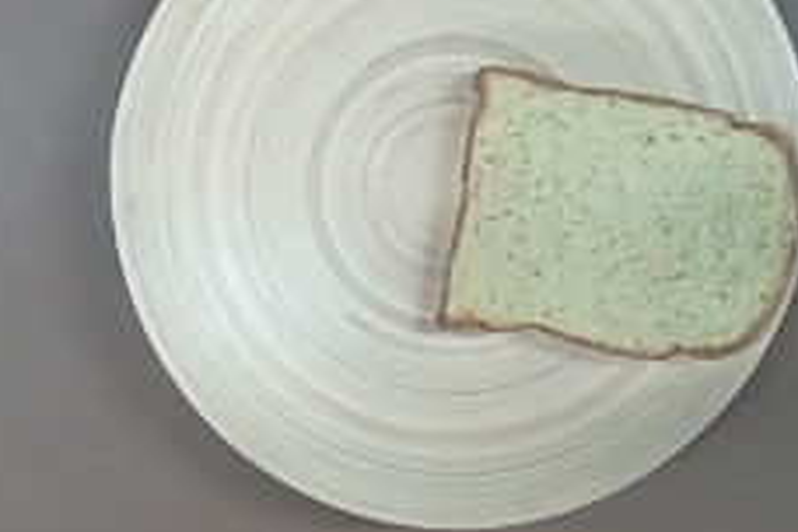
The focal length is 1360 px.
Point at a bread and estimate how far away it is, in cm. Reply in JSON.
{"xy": [631, 225], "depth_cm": 58.4}
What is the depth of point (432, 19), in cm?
60.3
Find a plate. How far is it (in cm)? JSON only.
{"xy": [299, 92], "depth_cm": 60.9}
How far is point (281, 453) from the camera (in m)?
0.62
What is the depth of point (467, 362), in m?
0.62
